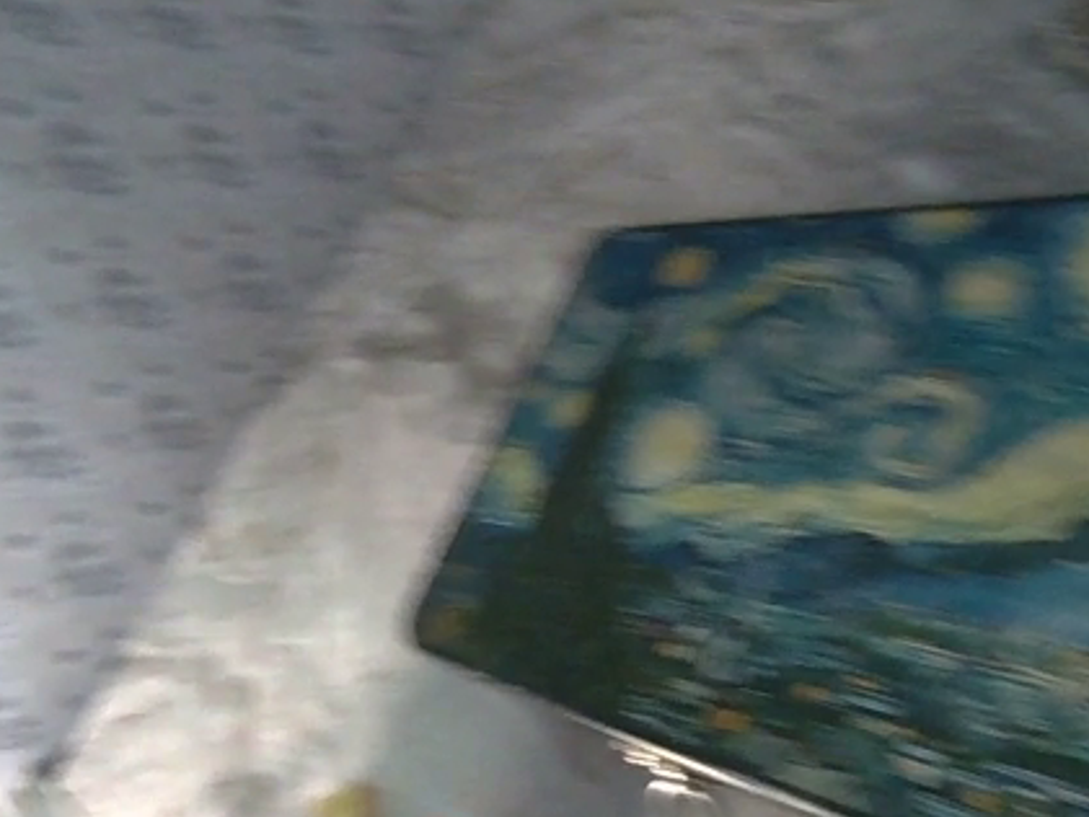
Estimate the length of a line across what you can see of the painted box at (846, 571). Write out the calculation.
True size: about 17.2 cm
Endpoints: (760, 783), (998, 202)
Size in the image = sqrt((998 - 760)^2 + (783 - 202)^2) = 628 px
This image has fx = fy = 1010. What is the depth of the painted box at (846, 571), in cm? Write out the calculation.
Depth = focal length * true size / size in the image = 1010 * 17.2 / 628 = 27.7 cm
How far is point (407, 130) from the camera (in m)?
0.764
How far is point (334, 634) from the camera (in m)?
0.527
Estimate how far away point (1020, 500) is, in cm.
23.9
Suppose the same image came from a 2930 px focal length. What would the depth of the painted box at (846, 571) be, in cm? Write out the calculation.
Depth = focal length * true size / size in the image = 2930 * 17.2 / 628 = 80.2 cm
